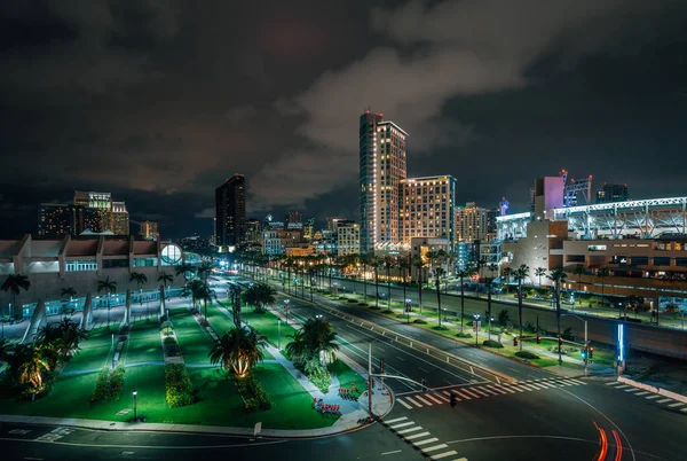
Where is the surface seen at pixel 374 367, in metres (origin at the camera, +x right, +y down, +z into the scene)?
(4.75, 20.64, 57.41)

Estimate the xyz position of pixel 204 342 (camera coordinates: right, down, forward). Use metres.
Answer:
(-27.18, 21.81, 74.38)

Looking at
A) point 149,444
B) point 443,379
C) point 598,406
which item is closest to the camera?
point 149,444

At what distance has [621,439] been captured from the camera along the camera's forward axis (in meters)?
35.9

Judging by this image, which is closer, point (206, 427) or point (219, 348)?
point (206, 427)

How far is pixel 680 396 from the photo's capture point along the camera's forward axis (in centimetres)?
4588

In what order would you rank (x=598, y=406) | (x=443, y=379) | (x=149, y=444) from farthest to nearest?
(x=443, y=379) > (x=598, y=406) > (x=149, y=444)

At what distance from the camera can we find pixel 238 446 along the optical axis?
3512 centimetres

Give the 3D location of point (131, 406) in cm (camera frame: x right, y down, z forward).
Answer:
(-2464, 2039, 4416)

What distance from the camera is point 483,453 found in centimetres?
3338

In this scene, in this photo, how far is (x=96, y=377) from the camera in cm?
5362

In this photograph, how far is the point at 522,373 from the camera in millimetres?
55562

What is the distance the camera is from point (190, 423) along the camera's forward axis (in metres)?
39.8

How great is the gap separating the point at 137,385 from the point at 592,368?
6561 centimetres

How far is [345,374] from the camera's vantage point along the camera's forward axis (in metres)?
54.9

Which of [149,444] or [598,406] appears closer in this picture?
[149,444]

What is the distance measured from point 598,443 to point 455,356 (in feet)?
95.3

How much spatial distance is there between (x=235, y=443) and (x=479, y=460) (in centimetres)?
2196

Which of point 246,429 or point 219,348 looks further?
point 219,348

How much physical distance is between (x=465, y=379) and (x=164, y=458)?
38092 millimetres

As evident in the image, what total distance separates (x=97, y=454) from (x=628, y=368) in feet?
230

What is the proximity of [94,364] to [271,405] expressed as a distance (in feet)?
114

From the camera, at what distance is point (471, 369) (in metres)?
56.8
